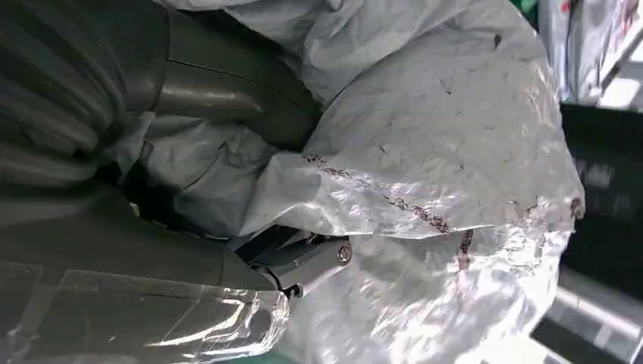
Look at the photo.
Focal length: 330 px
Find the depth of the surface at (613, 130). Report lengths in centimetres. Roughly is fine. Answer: I'd estimate 24 centimetres.
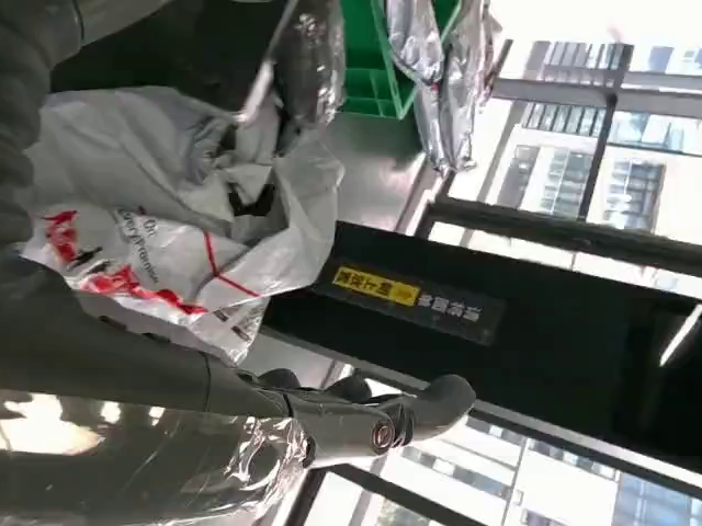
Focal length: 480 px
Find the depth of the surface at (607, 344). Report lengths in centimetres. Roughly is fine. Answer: I'd estimate 40 centimetres.
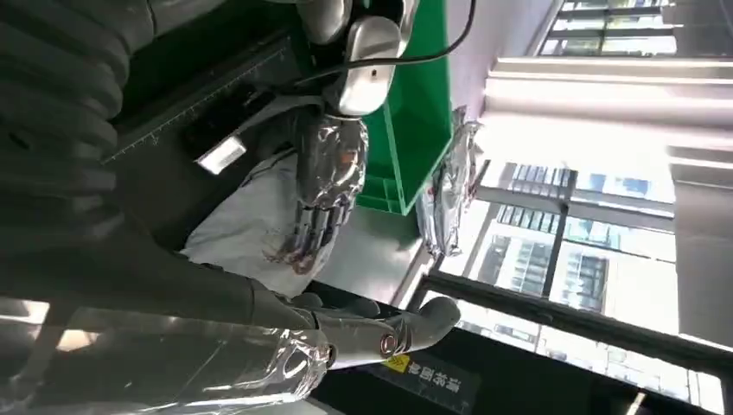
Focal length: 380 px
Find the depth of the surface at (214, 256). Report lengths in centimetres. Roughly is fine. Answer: I'd estimate 39 centimetres.
